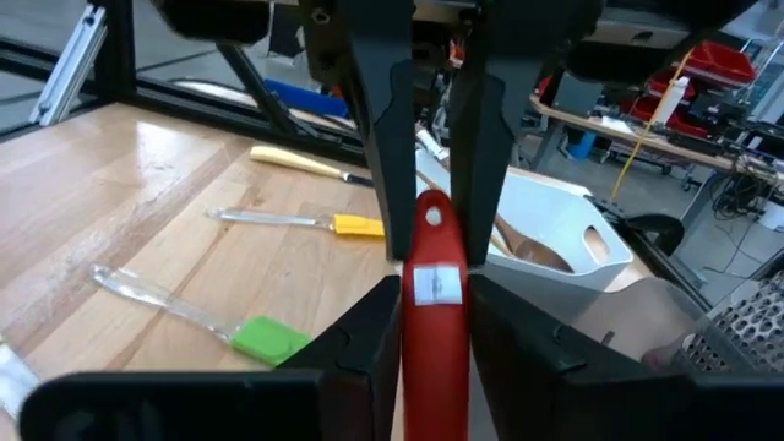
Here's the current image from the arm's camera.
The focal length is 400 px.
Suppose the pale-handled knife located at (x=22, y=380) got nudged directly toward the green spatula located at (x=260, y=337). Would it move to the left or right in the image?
right

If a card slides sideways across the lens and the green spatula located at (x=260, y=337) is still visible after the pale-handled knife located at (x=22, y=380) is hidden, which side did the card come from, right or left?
left

